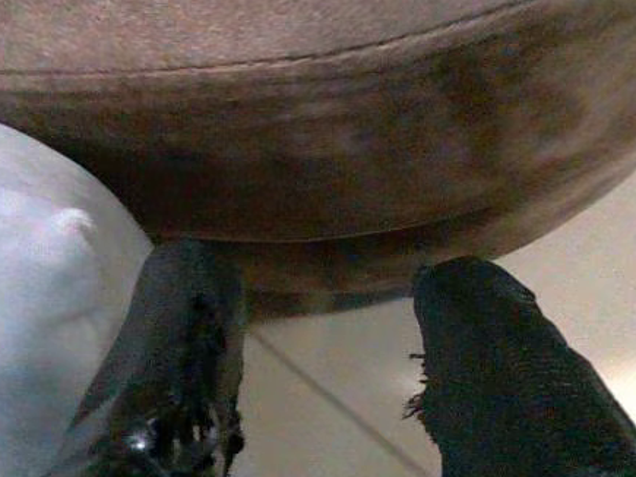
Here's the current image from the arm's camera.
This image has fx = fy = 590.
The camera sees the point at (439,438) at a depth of 81 mm.
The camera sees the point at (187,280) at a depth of 77 mm.
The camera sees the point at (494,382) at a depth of 72 mm.
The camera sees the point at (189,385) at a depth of 64 mm.
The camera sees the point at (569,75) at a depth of 177 mm.
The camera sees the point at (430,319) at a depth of 93 mm.
